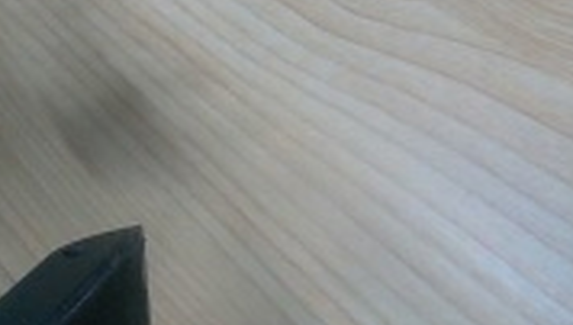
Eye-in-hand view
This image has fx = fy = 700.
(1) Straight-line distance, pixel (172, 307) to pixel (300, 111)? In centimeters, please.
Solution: Approx. 5.6 cm.
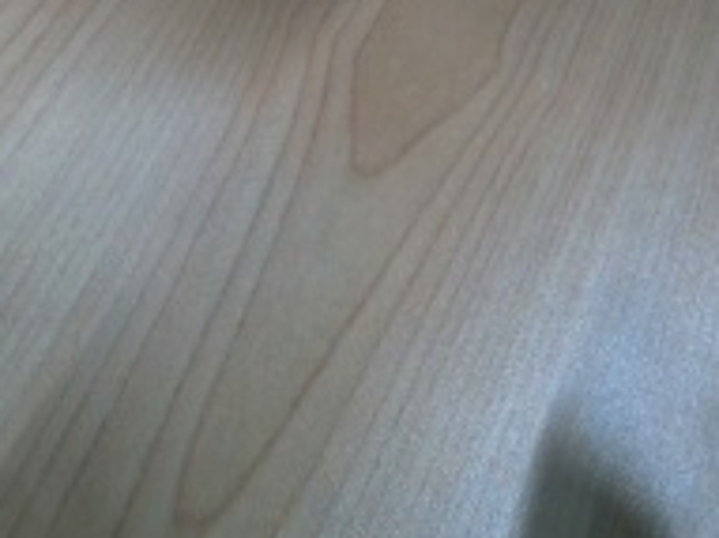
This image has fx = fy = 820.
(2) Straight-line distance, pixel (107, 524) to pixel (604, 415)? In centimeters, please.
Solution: Approx. 6.8 cm.
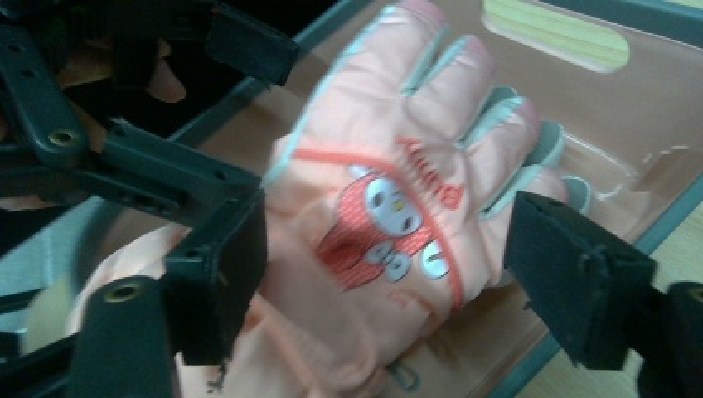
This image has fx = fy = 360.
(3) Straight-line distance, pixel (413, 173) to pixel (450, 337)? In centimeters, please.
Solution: Approx. 10.5 cm.
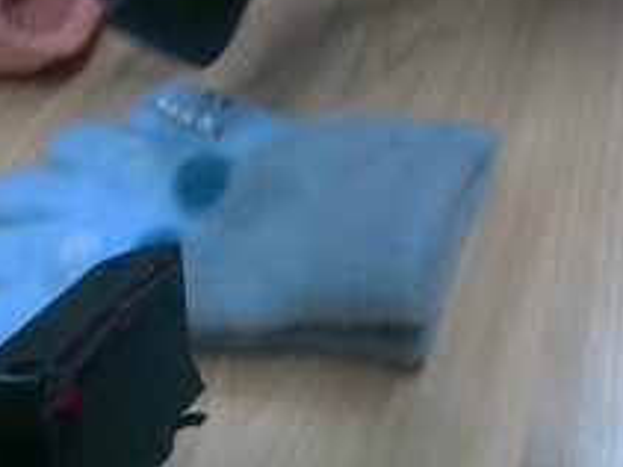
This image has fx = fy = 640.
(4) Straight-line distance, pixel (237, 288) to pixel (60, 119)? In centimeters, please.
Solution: Approx. 10.8 cm.
